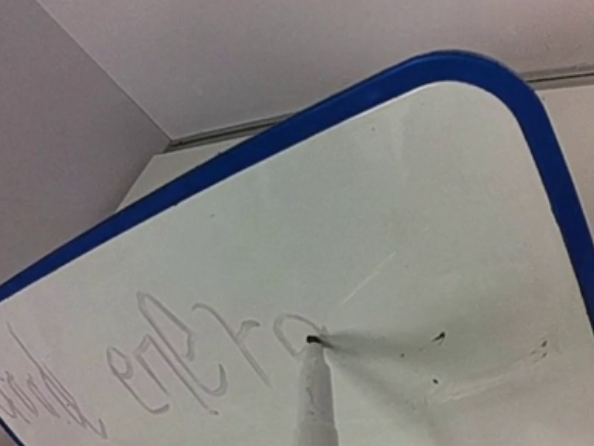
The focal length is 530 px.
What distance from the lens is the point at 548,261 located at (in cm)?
11.1

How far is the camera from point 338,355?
0.14 meters

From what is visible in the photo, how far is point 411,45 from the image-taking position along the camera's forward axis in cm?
49.9

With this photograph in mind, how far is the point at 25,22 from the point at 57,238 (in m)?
0.33

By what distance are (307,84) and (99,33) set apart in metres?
0.33

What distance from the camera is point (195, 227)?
0.467 ft

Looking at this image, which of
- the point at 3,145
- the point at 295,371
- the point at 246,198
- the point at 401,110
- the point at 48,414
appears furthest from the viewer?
the point at 3,145

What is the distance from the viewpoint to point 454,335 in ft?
0.42

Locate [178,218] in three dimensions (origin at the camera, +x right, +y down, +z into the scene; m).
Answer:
(-0.032, -0.001, 0.143)

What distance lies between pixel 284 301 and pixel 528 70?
1.354ft

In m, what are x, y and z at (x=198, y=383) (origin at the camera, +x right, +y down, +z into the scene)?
(-0.034, 0.054, 0.173)

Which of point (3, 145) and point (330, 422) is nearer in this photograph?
point (330, 422)

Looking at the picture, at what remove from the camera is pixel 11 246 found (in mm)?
674

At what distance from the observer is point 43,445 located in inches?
9.85

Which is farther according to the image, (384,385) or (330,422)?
(384,385)

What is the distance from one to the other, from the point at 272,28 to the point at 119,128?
353 mm

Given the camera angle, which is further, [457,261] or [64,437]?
[64,437]

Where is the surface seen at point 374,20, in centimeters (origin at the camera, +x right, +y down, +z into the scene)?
(7.4, -19.9, 49.5)

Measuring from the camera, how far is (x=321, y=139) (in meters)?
0.12

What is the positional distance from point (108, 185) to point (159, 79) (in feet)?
0.60

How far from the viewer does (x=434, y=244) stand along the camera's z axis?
0.12 metres

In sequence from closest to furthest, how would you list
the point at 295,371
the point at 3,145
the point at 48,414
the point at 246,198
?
the point at 246,198 → the point at 295,371 → the point at 48,414 → the point at 3,145

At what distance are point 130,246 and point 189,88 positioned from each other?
0.61m
